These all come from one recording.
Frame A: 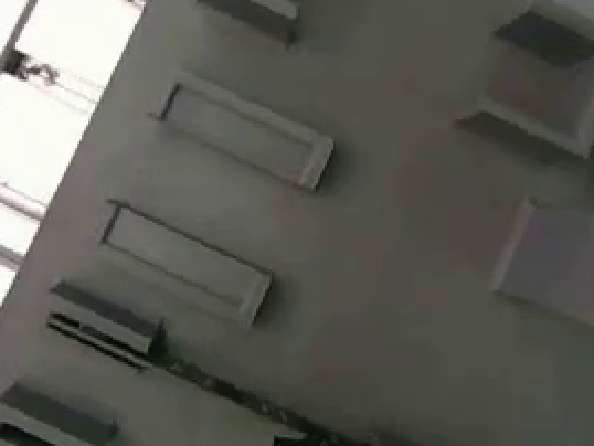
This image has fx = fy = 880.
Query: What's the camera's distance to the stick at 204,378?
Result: roughly 28.4 cm
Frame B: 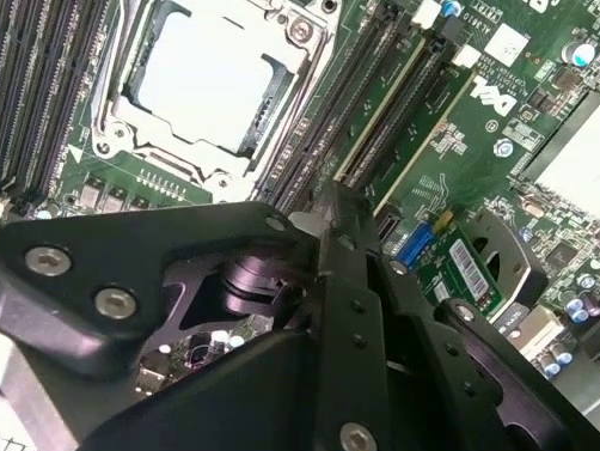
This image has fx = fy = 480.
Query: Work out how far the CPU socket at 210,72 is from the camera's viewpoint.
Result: roughly 18.1 cm
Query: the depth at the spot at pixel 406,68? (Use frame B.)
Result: roughly 18.0 cm
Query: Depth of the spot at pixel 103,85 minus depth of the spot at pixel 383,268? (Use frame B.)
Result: roughly 5.9 cm
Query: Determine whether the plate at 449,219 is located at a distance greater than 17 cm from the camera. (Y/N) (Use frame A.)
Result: Y
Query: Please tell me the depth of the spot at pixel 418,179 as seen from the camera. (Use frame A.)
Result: roughly 28.9 cm
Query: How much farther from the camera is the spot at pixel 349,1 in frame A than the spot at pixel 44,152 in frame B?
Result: 8.1 cm
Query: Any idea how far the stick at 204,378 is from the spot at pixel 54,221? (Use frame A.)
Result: roughly 7.0 cm
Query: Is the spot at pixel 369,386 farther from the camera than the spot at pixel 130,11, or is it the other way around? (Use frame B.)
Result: the spot at pixel 130,11
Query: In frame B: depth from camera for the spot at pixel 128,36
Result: roughly 17.9 cm
